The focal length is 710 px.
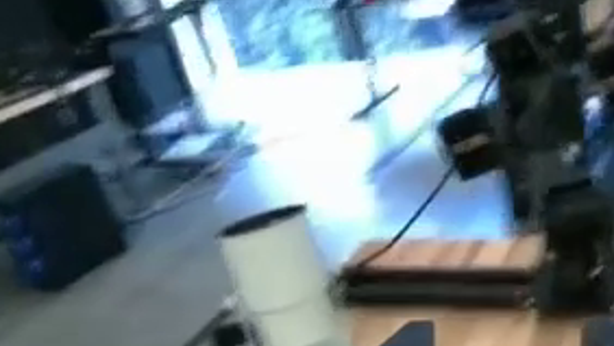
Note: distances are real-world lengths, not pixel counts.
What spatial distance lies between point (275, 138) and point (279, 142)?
7.0 centimetres

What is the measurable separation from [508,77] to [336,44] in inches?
180.50

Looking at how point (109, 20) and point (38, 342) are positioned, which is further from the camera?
point (109, 20)

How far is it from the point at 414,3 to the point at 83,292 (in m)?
2.731

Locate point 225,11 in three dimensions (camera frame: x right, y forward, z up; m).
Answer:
(-0.544, 5.361, 1.141)

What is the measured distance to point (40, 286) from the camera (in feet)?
11.753

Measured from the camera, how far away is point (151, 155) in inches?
192.78

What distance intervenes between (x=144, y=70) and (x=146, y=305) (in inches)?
84.26

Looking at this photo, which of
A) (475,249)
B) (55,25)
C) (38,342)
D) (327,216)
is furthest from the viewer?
(55,25)

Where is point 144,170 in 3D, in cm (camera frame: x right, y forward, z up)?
(-101.6, 489.7, 0.2)

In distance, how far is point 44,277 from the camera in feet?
11.505

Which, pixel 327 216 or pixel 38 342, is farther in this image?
pixel 327 216

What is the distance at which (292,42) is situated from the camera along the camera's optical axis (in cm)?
525.1

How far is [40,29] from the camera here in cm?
436.6

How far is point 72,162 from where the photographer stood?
380.2 centimetres

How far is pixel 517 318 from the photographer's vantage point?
0.820 m

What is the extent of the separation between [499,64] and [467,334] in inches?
14.34

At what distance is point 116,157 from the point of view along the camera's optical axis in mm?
4211

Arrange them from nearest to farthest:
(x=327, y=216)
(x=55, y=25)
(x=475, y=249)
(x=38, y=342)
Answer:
(x=475, y=249) < (x=38, y=342) < (x=327, y=216) < (x=55, y=25)

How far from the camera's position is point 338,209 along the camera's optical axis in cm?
352.6

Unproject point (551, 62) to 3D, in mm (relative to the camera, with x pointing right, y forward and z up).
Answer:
(209, 584, 96)

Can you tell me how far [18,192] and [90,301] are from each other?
0.593 metres
